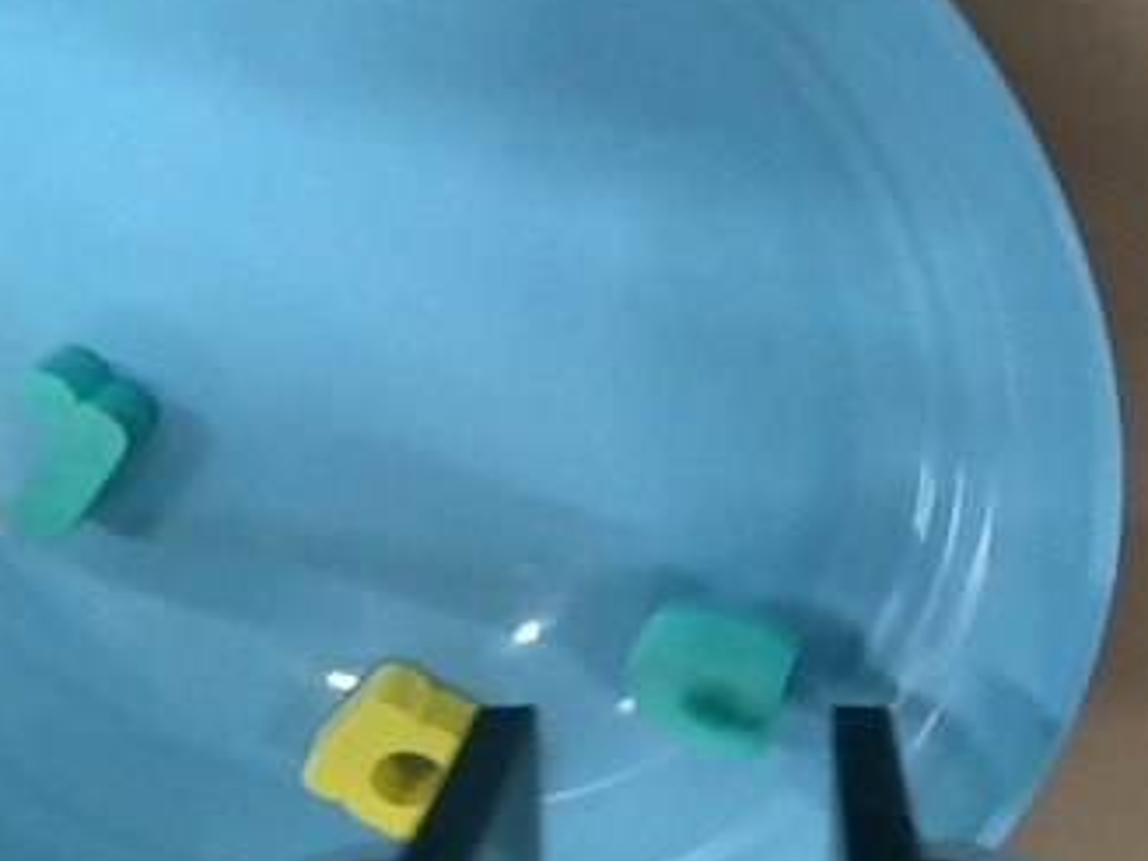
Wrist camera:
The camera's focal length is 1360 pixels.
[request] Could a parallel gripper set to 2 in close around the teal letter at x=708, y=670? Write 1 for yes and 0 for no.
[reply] 1
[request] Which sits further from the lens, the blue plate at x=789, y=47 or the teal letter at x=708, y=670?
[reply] teal letter
